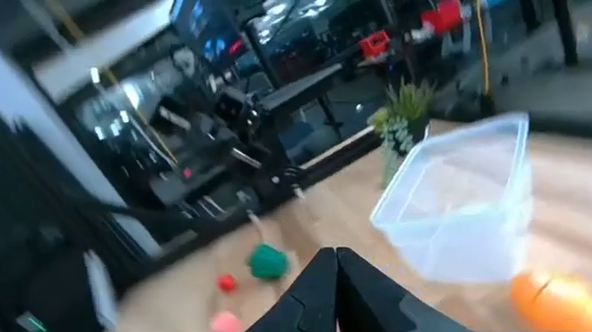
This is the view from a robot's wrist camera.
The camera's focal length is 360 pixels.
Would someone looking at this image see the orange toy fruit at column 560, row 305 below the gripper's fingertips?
Yes.
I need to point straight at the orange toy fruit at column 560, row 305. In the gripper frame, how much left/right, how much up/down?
6.0 inches to the right / 3.5 inches down.
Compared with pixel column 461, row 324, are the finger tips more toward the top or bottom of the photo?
Top.
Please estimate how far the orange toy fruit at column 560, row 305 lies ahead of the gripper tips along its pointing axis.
Roughly 3.8 inches.
